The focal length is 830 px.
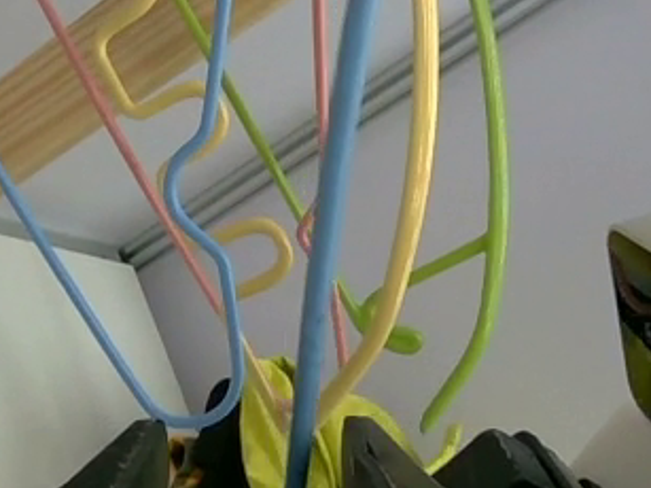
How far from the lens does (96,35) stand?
0.367m

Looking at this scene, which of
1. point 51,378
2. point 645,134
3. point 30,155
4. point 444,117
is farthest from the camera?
point 444,117

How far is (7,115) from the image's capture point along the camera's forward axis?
1.303 ft

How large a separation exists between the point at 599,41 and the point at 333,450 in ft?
1.616

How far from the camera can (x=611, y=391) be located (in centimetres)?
79.8

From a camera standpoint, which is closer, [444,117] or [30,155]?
[30,155]

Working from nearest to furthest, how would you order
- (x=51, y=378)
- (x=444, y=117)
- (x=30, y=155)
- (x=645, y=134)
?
(x=30, y=155) < (x=51, y=378) < (x=645, y=134) < (x=444, y=117)

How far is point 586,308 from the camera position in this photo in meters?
0.822

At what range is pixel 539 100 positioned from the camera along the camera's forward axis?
0.880 metres

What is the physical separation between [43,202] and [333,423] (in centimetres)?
39.3

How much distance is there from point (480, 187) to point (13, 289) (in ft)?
1.580

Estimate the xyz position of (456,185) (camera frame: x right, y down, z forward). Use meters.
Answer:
(0.136, -0.059, 0.898)

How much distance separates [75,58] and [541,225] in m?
0.590

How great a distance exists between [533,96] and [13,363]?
0.575m

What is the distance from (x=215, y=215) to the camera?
3.280ft

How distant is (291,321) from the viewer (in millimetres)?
950

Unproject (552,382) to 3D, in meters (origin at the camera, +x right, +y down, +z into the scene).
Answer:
(0.220, 0.137, 0.821)

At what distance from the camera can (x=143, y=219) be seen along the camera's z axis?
3.230 ft

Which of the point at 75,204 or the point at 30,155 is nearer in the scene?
the point at 30,155

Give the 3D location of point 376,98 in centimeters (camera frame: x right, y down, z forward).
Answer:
(5.3, -15.5, 92.8)

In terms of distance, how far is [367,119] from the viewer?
37.21 inches

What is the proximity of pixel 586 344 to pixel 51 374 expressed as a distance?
51.0cm
